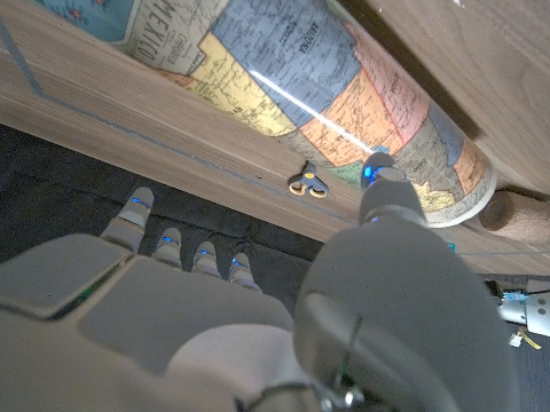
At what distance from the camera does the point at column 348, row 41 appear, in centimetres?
17.5 cm.
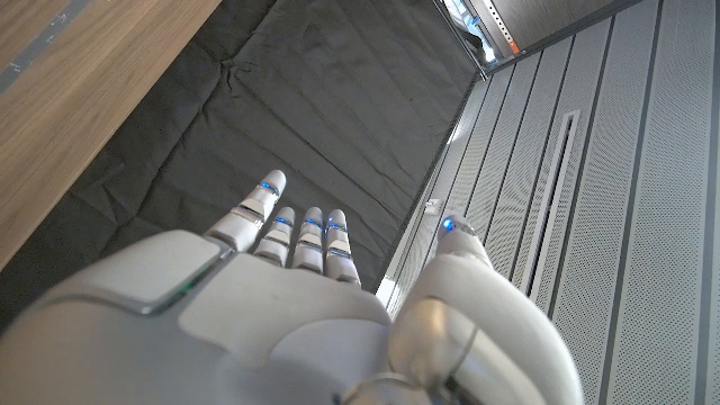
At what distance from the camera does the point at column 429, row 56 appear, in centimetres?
101.3 cm.
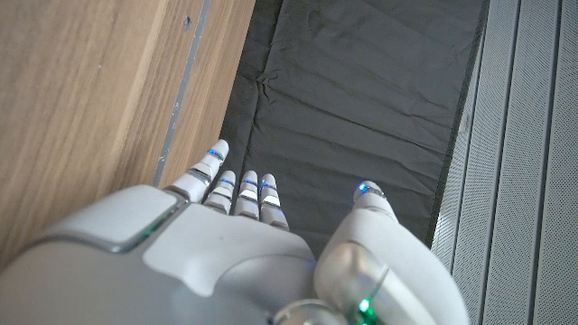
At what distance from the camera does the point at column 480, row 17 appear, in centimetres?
79.5 cm.
